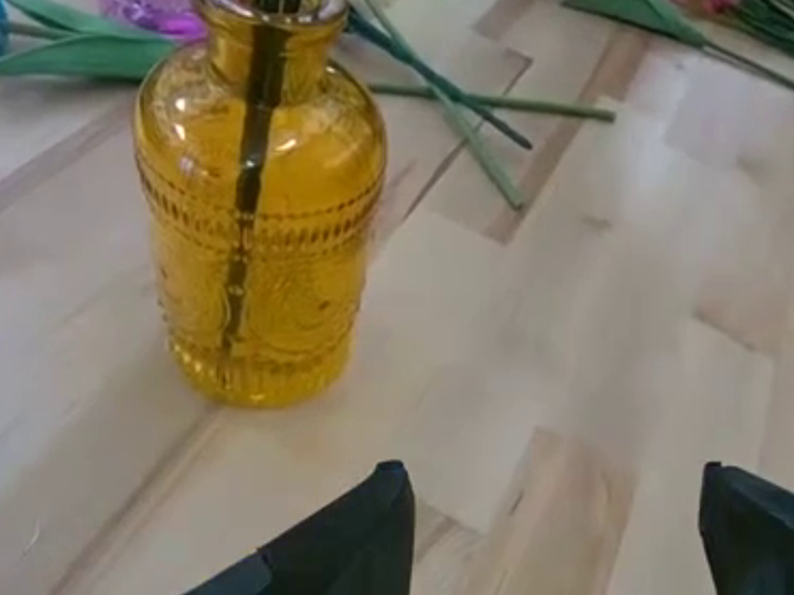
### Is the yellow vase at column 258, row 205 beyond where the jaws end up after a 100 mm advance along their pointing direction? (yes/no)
No

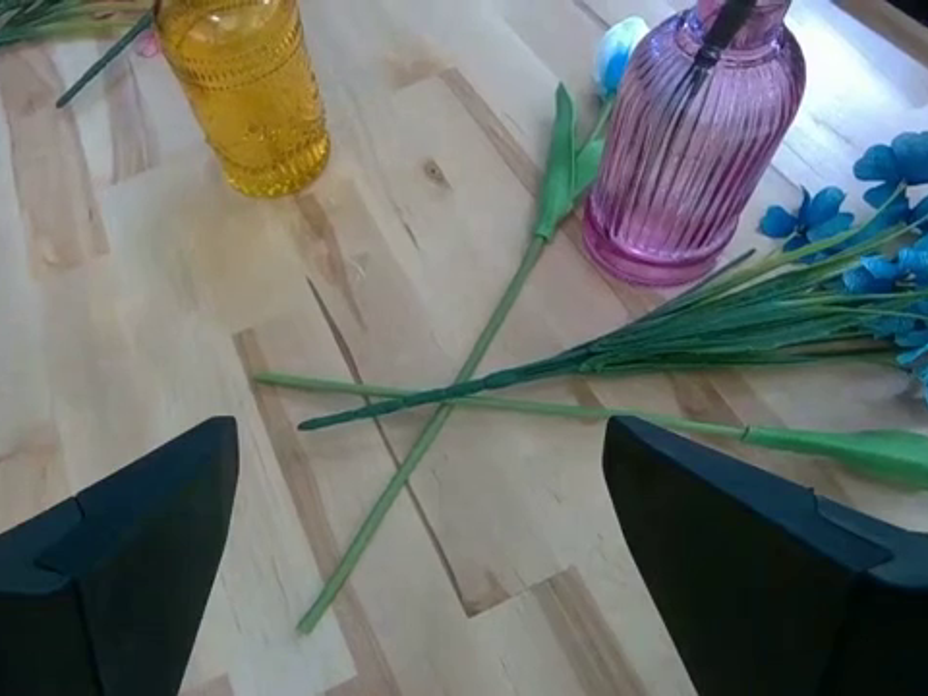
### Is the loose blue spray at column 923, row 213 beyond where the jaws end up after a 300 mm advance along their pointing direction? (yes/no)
No

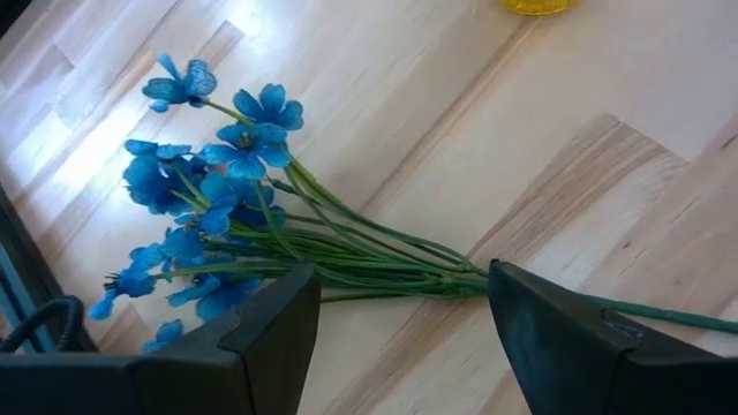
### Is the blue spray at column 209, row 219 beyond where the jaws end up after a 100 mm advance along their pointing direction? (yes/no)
No

